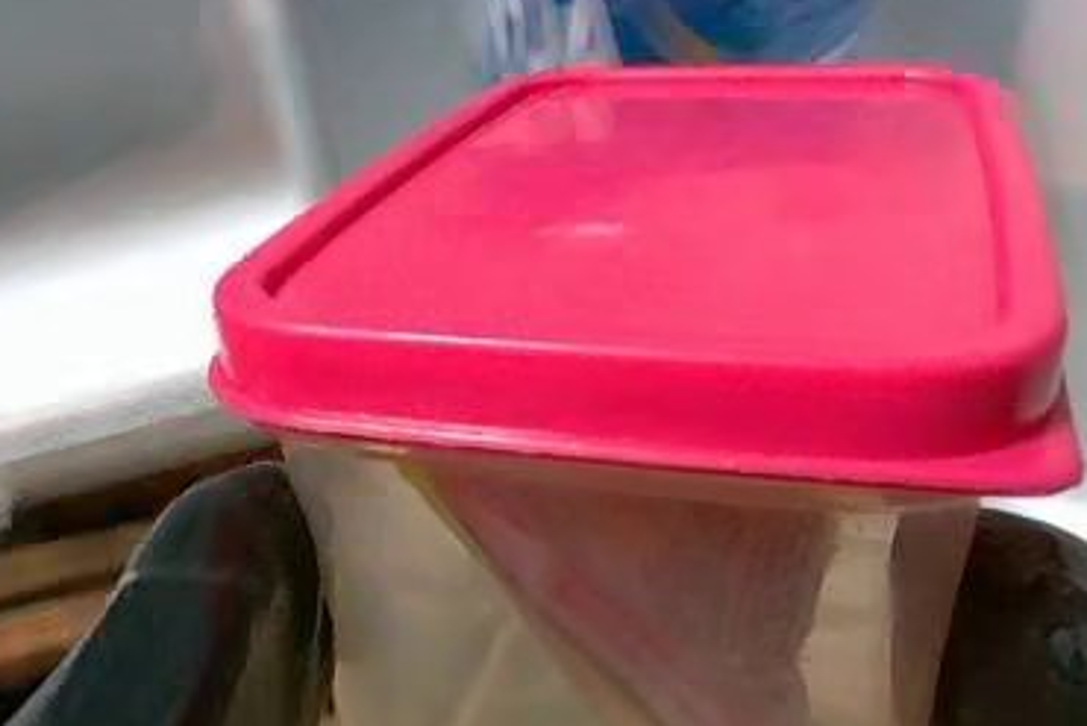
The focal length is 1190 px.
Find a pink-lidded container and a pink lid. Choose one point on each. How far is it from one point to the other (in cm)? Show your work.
Pink-lidded container: at (650, 377), depth ≈ 7.2 cm
Pink lid: at (727, 271), depth ≈ 8.5 cm
Difference in the image plane ≈ 1.1 cm
Depth difference = 8.5 − 7.2 = 1.3 cm
Total distance = √(difference in the image plane² + depth difference²) = √(1.1² + 1.3²) = 1.7 cm
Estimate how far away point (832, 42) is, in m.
0.19
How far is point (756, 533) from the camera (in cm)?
8.2
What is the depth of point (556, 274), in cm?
8.6
